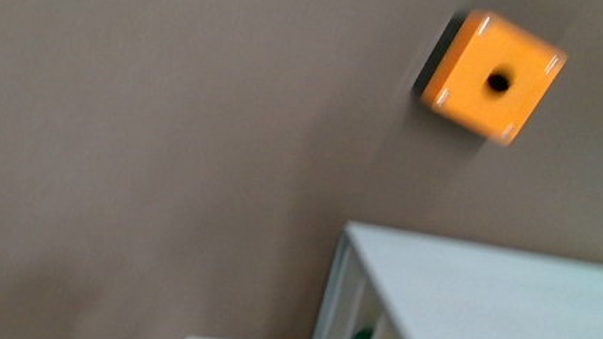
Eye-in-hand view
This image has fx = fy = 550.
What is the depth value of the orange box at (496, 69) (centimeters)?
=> About 42.9 cm
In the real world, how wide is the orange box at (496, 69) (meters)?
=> About 0.084 m
